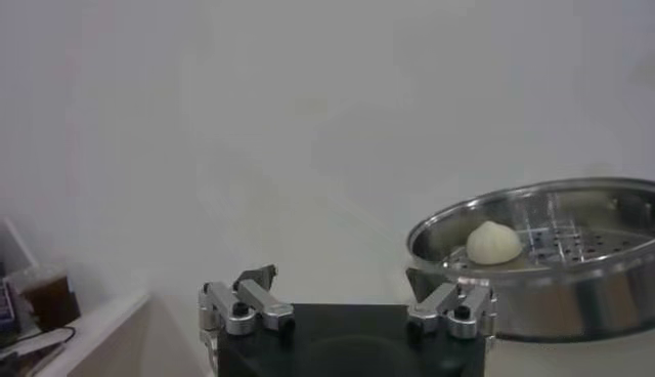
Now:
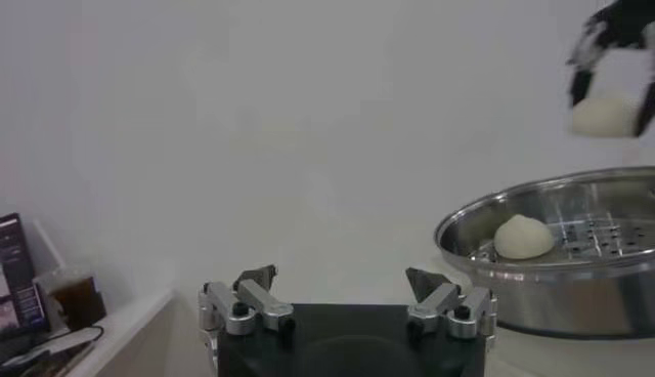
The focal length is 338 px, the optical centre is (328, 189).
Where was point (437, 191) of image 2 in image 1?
[414, 196]
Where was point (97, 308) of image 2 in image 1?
[71, 309]
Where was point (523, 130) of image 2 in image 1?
[497, 140]
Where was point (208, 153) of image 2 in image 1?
[188, 154]
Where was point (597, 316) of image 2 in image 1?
[551, 319]
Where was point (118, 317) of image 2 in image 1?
[91, 317]
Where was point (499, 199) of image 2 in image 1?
[471, 206]
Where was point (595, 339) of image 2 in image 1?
[549, 341]
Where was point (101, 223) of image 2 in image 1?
[77, 222]
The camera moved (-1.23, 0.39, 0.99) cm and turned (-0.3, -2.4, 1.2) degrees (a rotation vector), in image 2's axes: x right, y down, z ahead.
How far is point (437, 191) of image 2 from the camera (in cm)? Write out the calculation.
In image 1: (414, 196)
Lens distortion: small
With the camera's turn undone = (414, 196) rotated by (0.3, 2.4, -1.2) degrees = (429, 192)
Parallax in x = 429 − 437 = -8 px, too small to triangulate
Estimated depth ≈ 67.1 cm
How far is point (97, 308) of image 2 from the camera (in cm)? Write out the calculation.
In image 1: (71, 309)
Lens distortion: small
With the camera's turn undone = (71, 309) rotated by (0.3, 2.4, -1.2) degrees = (96, 309)
Parallax in x = 96 − 97 = -1 px, too small to triangulate
Estimated depth ≈ 66.1 cm
